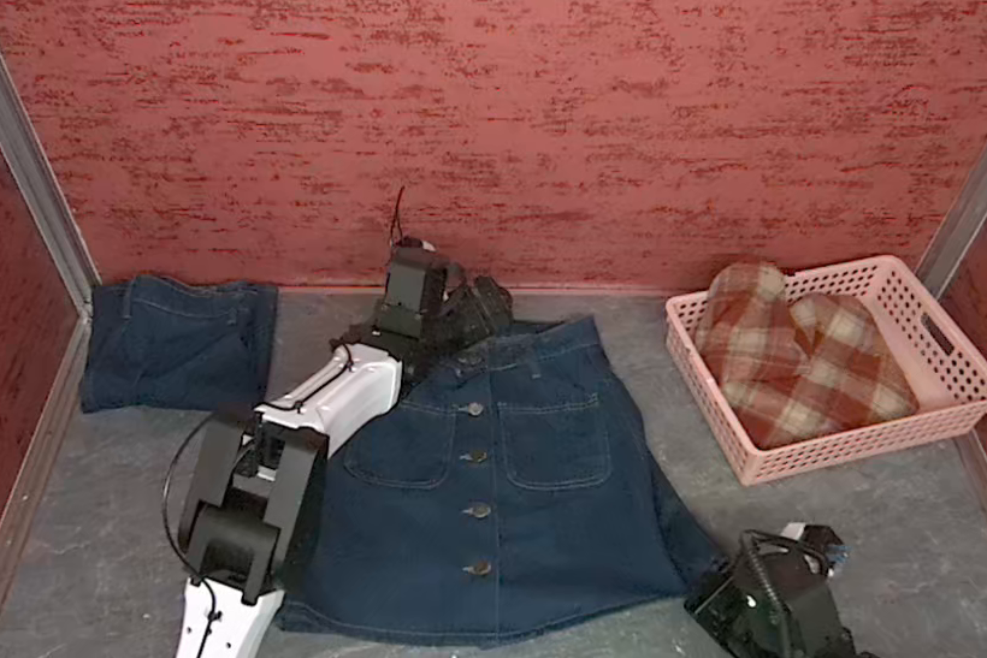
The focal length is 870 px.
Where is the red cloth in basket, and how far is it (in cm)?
(786, 367), 107.1 cm
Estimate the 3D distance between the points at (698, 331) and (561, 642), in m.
0.46
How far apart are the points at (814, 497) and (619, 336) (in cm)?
32.8
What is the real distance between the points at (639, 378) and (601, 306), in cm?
13.4
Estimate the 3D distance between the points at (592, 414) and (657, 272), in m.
0.28
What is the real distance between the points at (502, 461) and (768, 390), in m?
0.35
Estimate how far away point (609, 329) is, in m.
1.21
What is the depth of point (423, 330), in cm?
89.3
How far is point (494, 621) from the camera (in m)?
0.91
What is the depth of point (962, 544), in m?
1.00
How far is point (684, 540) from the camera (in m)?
0.95
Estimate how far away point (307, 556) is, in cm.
68.8
